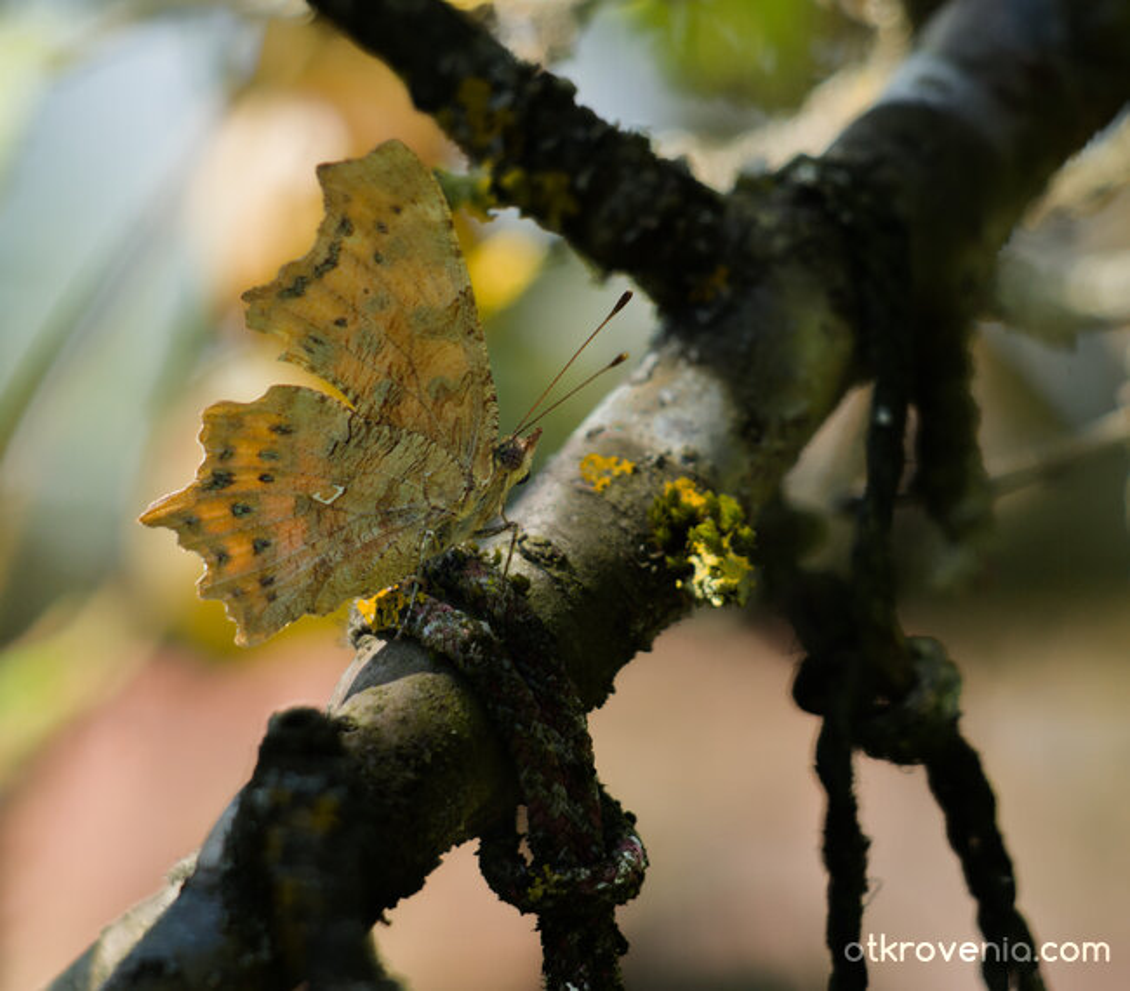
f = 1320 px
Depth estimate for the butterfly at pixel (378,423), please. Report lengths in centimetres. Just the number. 11.4
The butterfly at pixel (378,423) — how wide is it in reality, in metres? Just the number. 0.026
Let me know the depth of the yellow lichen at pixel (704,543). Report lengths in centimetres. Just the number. 11.3
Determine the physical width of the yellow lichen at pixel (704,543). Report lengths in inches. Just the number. 0.3
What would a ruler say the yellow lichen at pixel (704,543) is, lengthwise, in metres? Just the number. 0.012
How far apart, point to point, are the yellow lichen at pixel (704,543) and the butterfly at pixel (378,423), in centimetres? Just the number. 3.0
